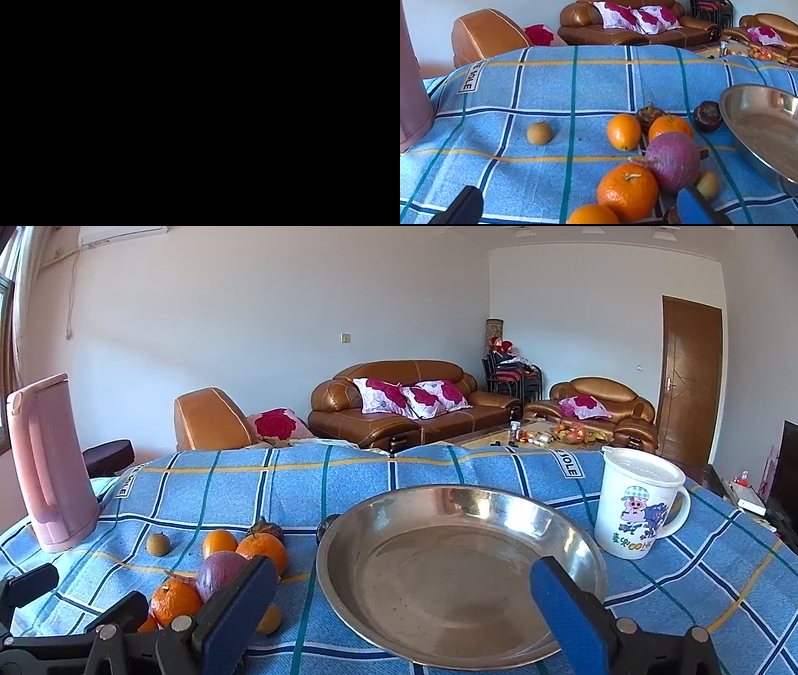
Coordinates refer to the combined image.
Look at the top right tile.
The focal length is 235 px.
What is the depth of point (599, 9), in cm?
230.6
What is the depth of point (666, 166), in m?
0.171
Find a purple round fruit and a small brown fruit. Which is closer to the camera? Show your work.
Purple round fruit: at (674, 161), depth ≈ 16.9 cm
Small brown fruit: at (539, 132), depth ≈ 25.3 cm
Depths: 16.9 < 25.3
Closer: purple round fruit
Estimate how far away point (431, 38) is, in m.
1.826
